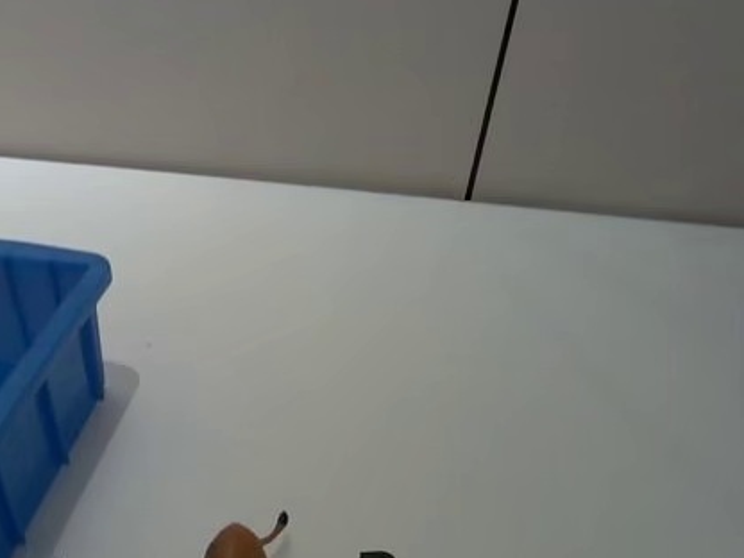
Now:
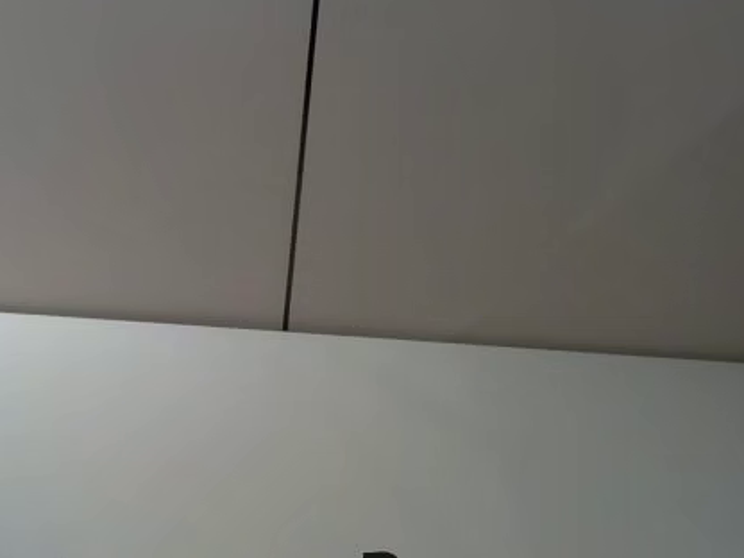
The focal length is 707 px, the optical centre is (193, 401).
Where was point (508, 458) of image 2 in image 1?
[742, 359]
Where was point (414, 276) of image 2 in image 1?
[639, 140]
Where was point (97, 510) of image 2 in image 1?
[264, 379]
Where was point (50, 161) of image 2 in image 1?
out of view
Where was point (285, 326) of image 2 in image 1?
[468, 195]
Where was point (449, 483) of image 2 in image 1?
[665, 382]
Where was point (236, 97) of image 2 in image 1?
out of view
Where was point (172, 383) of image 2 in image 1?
[344, 252]
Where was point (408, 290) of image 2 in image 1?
[629, 158]
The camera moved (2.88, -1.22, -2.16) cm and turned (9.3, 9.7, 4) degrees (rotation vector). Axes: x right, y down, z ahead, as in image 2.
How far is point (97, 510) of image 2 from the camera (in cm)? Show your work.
In image 1: (264, 379)
Lens distortion: small
Corrected for the turn = (264, 379) rotated by (-9.3, -9.7, -4) degrees = (146, 494)
Disparity in x = 146 − 97 = 49 px
Pixels from centre = 146 − 193 = -47 px
Depth = (focal length × move right − pixels from centre × move ahead) ÷ disparity = (707 × 2.88 − (-47) × (-2.16)) ÷ 49 = (2036.16 − 101.52) ÷ 49 = 1934.64 ÷ 49 = 39.5 cm
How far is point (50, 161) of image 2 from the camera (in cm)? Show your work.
In image 1: out of view, so can't triangulate
Depth by eye ≈ 52.1 cm
